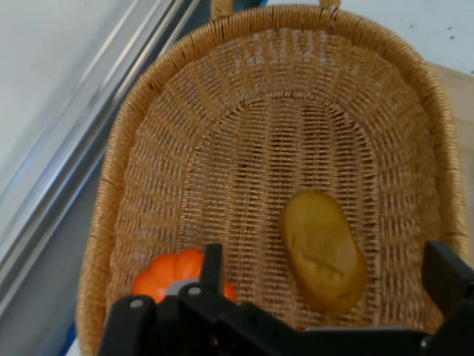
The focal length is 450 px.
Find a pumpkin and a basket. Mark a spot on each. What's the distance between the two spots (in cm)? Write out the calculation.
Pumpkin: at (167, 276), depth ≈ 33.6 cm
Basket: at (132, 163), depth ≈ 39.3 cm
Difference across the image ≈ 9.5 cm
Depth difference = 39.3 - 33.6 = 5.7 cm
Total distance = sqrt(difference across the image^2 + depth difference^2) = sqrt(9.5^2 + 5.7^2) = 11.1 cm
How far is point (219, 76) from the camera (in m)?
0.425
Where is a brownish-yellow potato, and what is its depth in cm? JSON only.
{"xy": [321, 249], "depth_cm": 32.5}
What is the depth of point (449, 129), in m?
0.312
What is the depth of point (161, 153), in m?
0.418
